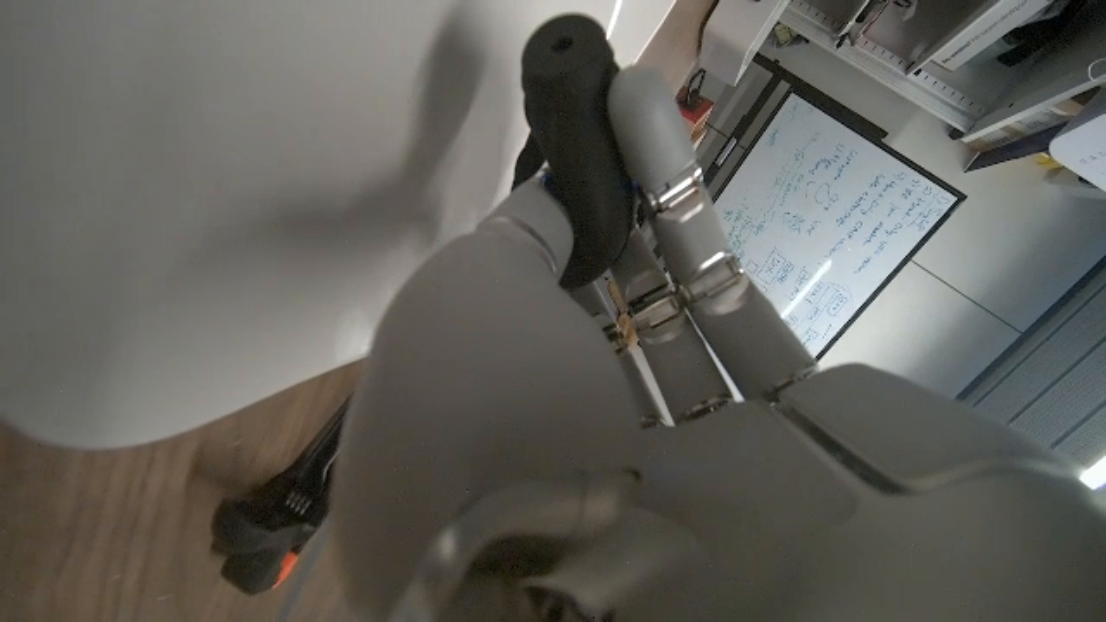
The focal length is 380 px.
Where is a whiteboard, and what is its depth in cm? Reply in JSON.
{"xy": [832, 209], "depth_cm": 163.2}
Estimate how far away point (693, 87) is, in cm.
88.6
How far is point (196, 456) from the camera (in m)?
0.133
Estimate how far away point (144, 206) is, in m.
0.068
